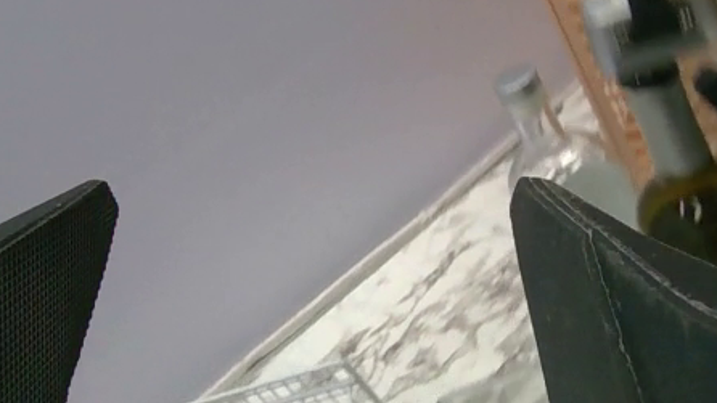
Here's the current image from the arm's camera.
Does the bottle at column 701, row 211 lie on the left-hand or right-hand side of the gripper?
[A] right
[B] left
[A] right
